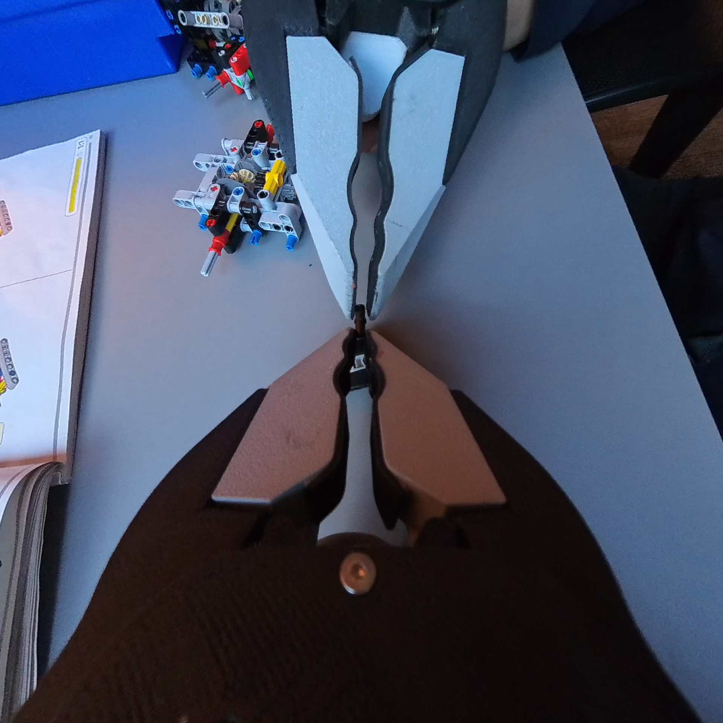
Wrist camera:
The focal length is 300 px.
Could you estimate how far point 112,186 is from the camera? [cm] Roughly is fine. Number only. 23
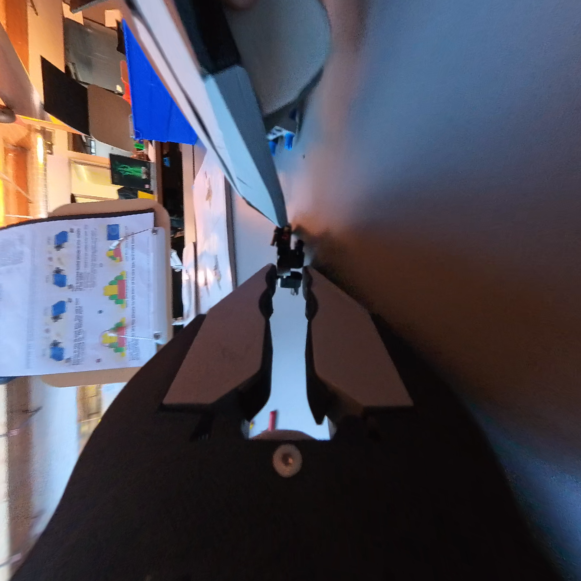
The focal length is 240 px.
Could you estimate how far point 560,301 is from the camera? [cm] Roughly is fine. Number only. 6
